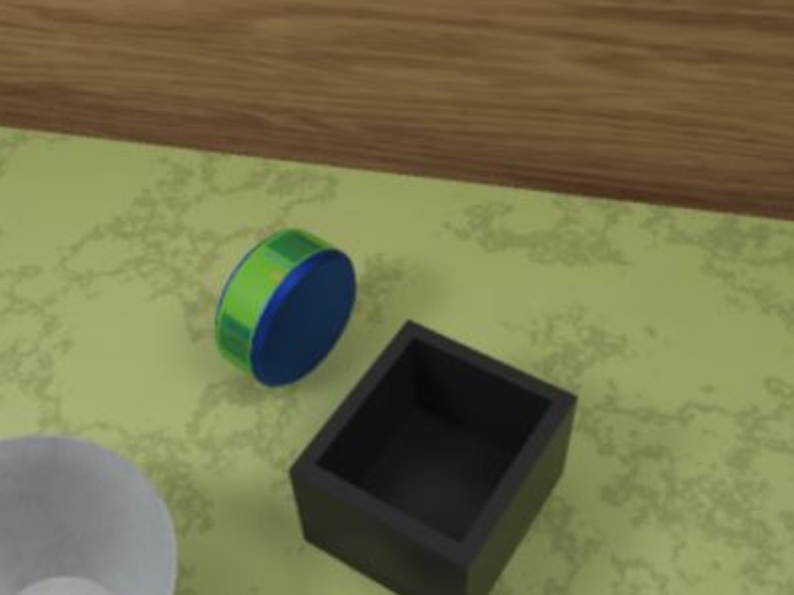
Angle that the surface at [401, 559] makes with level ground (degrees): 90 degrees
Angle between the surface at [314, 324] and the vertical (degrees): 0 degrees
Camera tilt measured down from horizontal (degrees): 49 degrees
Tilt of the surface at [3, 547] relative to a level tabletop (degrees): 53 degrees
